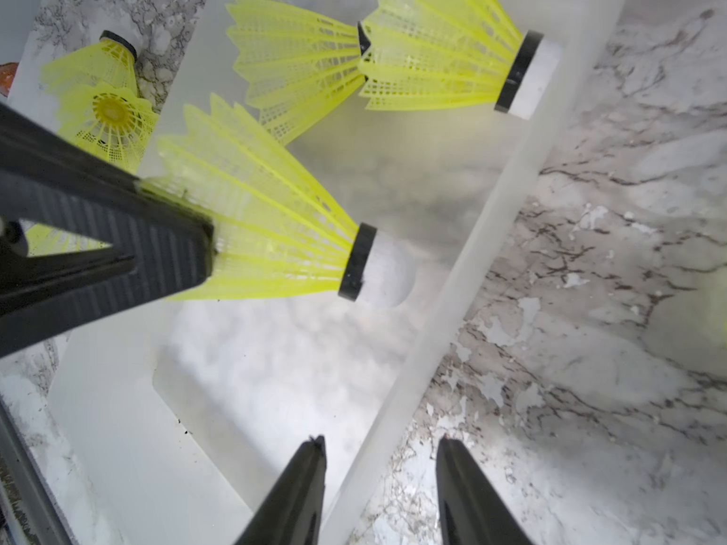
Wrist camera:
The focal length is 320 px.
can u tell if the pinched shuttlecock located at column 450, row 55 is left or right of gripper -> Right
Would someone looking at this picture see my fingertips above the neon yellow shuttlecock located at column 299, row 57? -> No
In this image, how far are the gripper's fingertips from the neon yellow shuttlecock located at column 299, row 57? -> Approx. 6.2 inches
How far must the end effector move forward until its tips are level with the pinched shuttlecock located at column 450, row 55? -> Approx. 3.1 inches
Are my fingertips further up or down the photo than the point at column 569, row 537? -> Up
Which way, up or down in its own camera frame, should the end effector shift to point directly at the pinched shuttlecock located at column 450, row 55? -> Up
